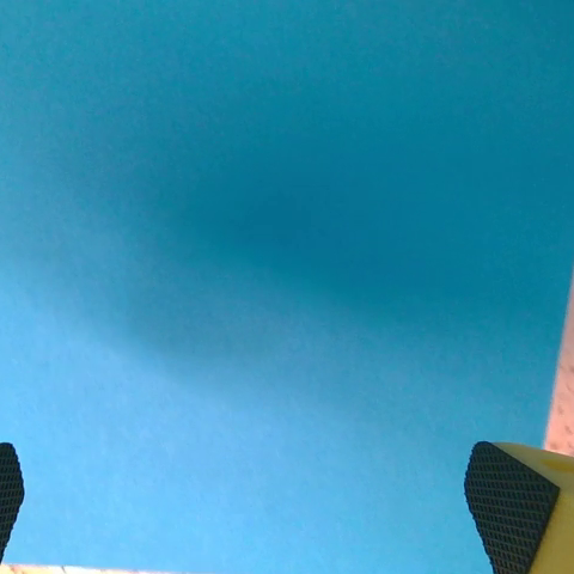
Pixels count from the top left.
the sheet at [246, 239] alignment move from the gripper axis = Right 0.1 inches; up 1.0 inches.
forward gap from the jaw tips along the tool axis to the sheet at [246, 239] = 2.4 inches.
